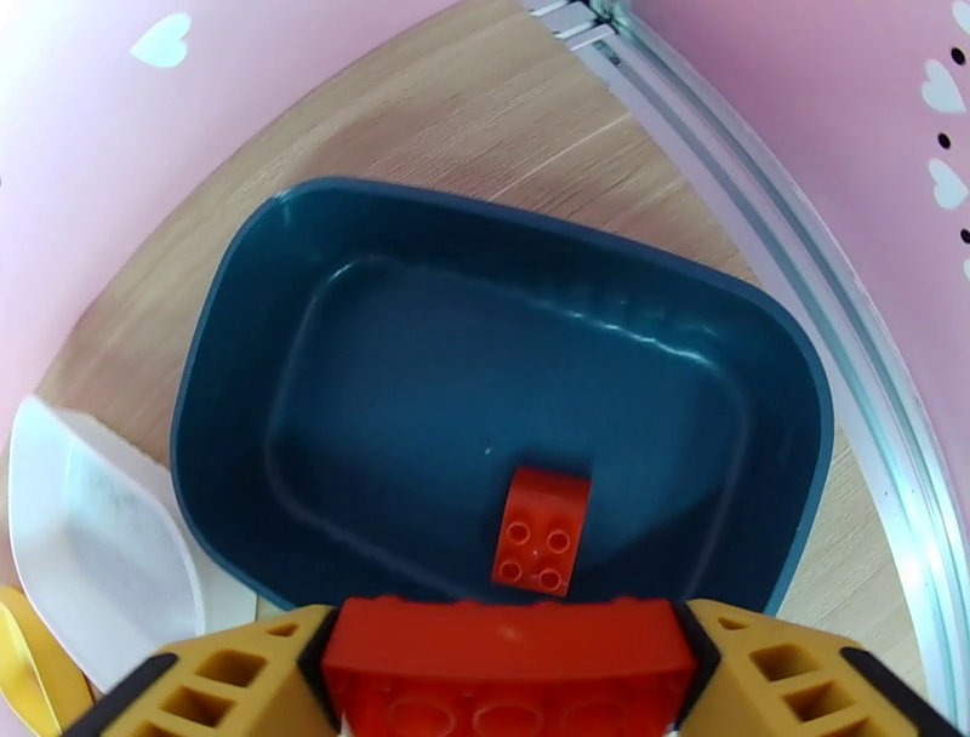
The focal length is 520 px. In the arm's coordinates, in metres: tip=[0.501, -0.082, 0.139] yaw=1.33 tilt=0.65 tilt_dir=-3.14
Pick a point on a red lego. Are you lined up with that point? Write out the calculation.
Red lego: at (509, 644)
Going straight down, the gripper lands at: (512, 636)
Error right in the picture ≈ 0.003 m
Error up in the picture ≈ 0.005 m
Picture right, in the arm's axes = (cos(yaw), sin(yaw)) = (cos(1.33), sin(1.33)) = (0.238, 0.971)
Picture up, in the arm's axes = (-sin(yaw), cos(yaw)) = (-0.971, 0.238)
Move = error right · picture right + error up · picture up = 0.003 · (0.238, 0.971) + 0.005 · (-0.971, 0.238) = (-0.004, 0.004) m
Target = tip + move = (0.501, -0.082) + (-0.004, 0.004) = (0.497, -0.078) m
Length of the move = √((-0.004)² + 0.004²) = 0.006 m
Lined up (within 0.02 m)? 0.006 < 0.02, so yes
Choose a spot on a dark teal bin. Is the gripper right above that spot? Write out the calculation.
Dark teal bin: at (243, 400)
Going straight down, the gripper lands at: (512, 636)
Error right in the picture ≈ -0.144 m
Error up in the picture ≈ 0.061 m
Picture right, in the arm's axes = (cos(yaw), sin(yaw)) = (cos(1.33), sin(1.33)) = (0.238, 0.971)
Picture up, in the arm's axes = (-sin(yaw), cos(yaw)) = (-0.971, 0.238)
Move = error right · picture right + error up · picture up = -0.144 · (0.238, 0.971) + 0.061 · (-0.971, 0.238) = (-0.094, -0.125) m
Target = tip + move = (0.501, -0.082) + (-0.094, -0.125) = (0.407, -0.207) m
Length of the move = √((-0.094)² + (-0.125)²) = 0.156 m
Lined up (within 0.02 m)? 0.156 ≥ 0.02, so no
